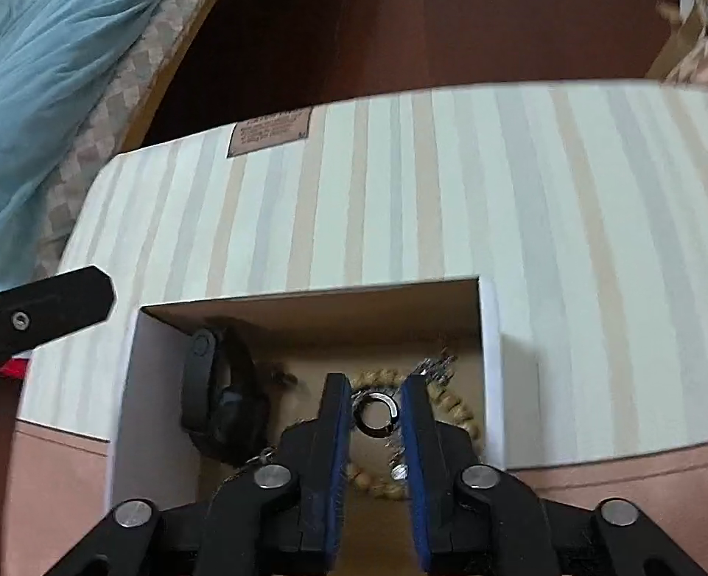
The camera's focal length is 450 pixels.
Question: Which would the camera see as farther away: point (152,378) or point (115,212)?
Answer: Point (115,212)

Question: Compute the norm of the vector from point (115,212) to point (645,380).
Answer: About 43.1 centimeters

Question: I need to know which is nearer the camera, point (670,160) or point (183,133).
Answer: Point (670,160)

